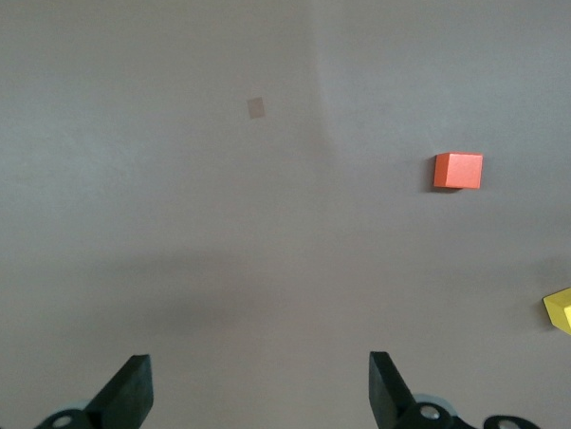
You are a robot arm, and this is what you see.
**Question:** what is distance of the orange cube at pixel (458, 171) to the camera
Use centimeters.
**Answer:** About 51.5 cm

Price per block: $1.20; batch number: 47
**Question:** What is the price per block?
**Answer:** The price per block is $1.20.

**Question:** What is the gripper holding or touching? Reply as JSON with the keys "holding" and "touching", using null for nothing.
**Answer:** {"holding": null, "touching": null}

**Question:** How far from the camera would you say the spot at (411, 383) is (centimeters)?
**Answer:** About 59.7 cm

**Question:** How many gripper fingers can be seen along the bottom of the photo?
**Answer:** There are two gripper fingers in view.

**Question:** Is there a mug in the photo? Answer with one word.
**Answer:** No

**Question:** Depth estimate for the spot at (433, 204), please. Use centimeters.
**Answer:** About 56.8 cm

